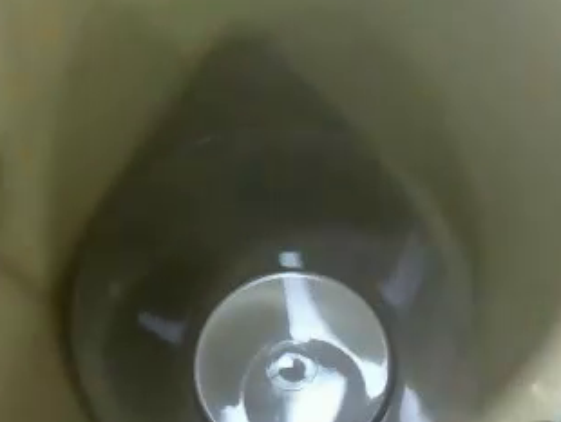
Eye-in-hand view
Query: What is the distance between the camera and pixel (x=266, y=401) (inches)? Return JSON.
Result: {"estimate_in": 6.3}
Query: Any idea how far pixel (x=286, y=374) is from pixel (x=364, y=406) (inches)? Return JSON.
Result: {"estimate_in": 0.8}
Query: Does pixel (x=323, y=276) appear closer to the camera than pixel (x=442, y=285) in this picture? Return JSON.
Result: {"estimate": false}
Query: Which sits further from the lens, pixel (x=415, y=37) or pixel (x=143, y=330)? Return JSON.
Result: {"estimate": "pixel (x=143, y=330)"}
